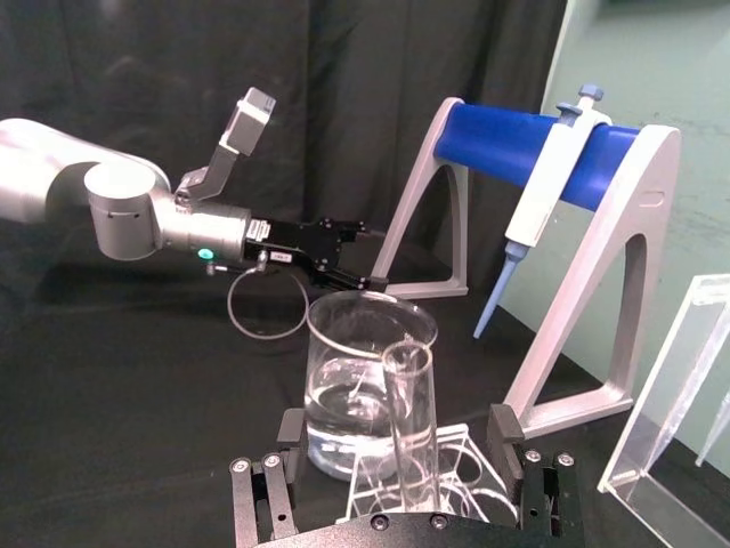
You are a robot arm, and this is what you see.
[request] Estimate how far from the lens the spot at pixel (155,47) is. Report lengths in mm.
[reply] About 726mm.
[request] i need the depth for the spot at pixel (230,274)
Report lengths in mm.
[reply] About 640mm.
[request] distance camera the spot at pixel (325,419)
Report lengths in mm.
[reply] About 319mm.
